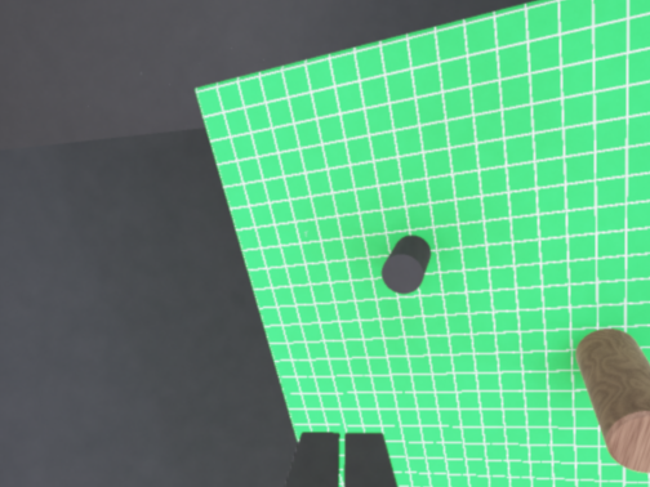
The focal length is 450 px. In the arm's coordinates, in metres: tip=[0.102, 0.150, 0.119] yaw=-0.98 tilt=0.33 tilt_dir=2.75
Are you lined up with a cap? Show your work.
Cap: at (406, 264)
Where the gripper would land: (410, 289)
Error right in the picture ~ -0.002 m
Error up in the picture ~ 0.011 m
Picture right, in the arm's axes = (cos(yaw), sin(yaw)) = (cos(-0.98), sin(-0.98)) = (0.557, -0.830)
Picture up, in the arm's axes = (-sin(yaw), cos(yaw)) = (0.830, 0.557)
Move = error right * picture right + error up * picture up = -0.002 * (0.557, -0.830) + 0.011 * (0.830, 0.557) = (0.008, 0.008) m
New position = tip + move = (0.102, 0.150) + (0.008, 0.008) = (0.110, 0.158) m
Distance to move = sqrt(0.008**2 + 0.008**2) = 0.011 m
Lined up (within 0.02 m)? 0.011 < 0.02, so yes
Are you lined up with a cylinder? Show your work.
Cylinder: at (632, 403)
Where the gripper would land: (410, 289)
Error right in the picture ~ 0.088 m
Error up in the picture ~ -0.023 m
Picture right, in the arm's axes = (cos(yaw), sin(yaw)) = (cos(-0.98), sin(-0.98)) = (0.557, -0.830)
Picture up, in the arm's axes = (-sin(yaw), cos(yaw)) = (0.830, 0.557)
Move = error right * picture right + error up * picture up = 0.088 * (0.557, -0.830) + (-0.023) * (0.830, 0.557) = (0.030, -0.086) m
New position = tip + move = (0.102, 0.150) + (0.030, -0.086) = (0.132, 0.064) m
Distance to move = sqrt(0.030**2 + (-0.086)**2) = 0.091 m
Lined up (within 0.02 m)? 0.091 >= 0.02, so no
